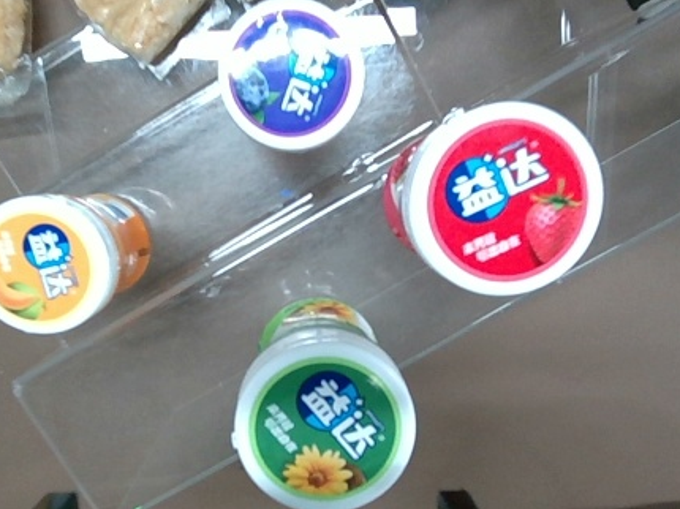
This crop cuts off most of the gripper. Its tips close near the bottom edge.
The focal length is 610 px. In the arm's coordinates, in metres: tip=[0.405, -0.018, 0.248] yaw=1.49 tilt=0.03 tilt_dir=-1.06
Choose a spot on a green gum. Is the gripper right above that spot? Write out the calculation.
Green gum: at (324, 416)
Going straight down, the gripper lands at: (272, 453)
Error right in the image ≈ 0.016 m
Error up in the image ≈ 0.011 m
Image right, in the arm's axes = (cos(yaw), sin(yaw)) = (cos(1.49), sin(1.49)) = (0.081, 0.997)
Image up, in the arm's axes = (-sin(yaw), cos(yaw)) = (-0.997, 0.081)
Move = error right × image right + error up × image up = 0.016 × (0.081, 0.997) + 0.011 × (-0.997, 0.081) = (-0.010, 0.017) m
Goal = tip + move = (0.405, -0.018) + (-0.010, 0.017) = (0.395, -0.001) m
Distance to move = √((-0.010)² + 0.017²) = 0.01972 m
Lined up (within 0.02 m)? 0.01972 < 0.02, so yes
